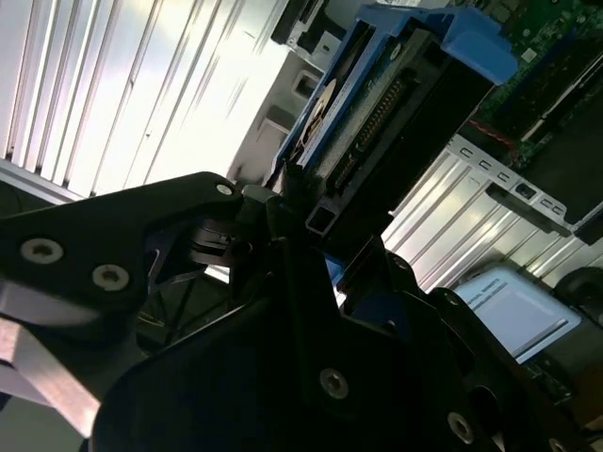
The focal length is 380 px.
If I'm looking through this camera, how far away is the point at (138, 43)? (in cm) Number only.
44.4
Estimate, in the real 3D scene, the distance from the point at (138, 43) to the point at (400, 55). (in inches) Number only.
17.0
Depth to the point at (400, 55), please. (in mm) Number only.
115
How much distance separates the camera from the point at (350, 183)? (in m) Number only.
0.121
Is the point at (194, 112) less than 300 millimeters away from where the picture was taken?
no
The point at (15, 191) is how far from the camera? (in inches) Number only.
55.6
